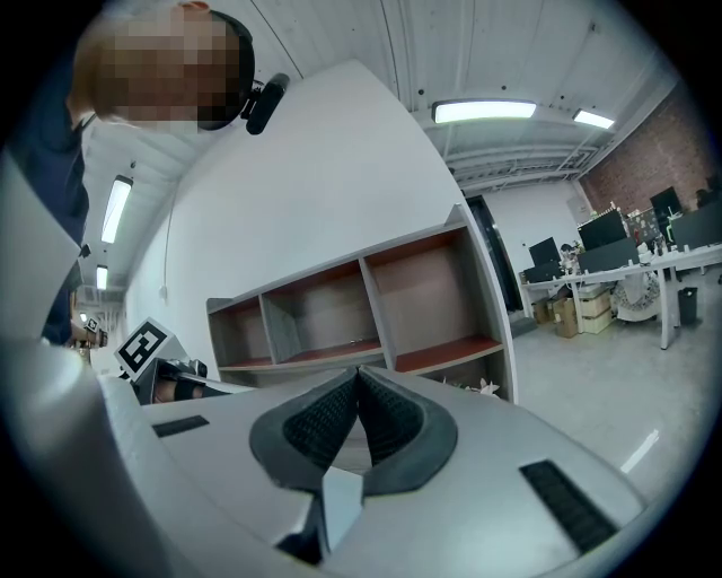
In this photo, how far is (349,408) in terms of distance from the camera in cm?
9.4

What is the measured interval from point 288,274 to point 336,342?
285 mm

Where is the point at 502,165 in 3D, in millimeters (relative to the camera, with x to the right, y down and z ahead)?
(2515, -2155, 2133)

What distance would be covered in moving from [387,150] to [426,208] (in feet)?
0.917

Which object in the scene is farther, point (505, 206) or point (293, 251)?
point (505, 206)

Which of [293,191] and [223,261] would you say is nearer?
[293,191]

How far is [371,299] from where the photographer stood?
0.363 metres

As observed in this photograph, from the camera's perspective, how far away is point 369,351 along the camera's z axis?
14.18 inches

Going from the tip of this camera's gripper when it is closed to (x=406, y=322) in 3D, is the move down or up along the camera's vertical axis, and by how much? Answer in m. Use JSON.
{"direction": "down", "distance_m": 0.050}

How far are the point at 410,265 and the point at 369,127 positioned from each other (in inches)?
23.99

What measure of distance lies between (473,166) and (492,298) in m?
3.013

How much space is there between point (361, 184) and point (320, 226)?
200mm

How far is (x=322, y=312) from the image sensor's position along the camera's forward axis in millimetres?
532

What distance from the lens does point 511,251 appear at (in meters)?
2.575

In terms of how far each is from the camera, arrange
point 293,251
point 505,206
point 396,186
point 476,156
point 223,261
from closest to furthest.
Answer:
point 396,186
point 293,251
point 223,261
point 476,156
point 505,206

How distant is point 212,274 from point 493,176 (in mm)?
4276

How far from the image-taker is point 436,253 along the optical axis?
459 millimetres

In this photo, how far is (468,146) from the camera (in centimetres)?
171.2

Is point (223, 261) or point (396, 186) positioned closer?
point (396, 186)

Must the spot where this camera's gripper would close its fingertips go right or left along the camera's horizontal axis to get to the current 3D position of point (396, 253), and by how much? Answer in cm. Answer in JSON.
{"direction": "right", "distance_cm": 9.2}

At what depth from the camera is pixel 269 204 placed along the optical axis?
621 millimetres

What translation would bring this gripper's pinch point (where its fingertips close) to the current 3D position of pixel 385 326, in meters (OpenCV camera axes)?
(0.062, 0.043, 0.283)

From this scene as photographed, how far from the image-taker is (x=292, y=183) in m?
0.602

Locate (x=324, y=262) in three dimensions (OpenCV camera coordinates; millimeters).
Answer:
(-121, -75, 538)

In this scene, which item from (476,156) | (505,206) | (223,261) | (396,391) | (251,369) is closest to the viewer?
(396,391)

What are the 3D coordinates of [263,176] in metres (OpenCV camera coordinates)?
(-0.462, -0.512, 0.652)

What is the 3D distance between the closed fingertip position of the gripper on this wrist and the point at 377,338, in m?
0.374
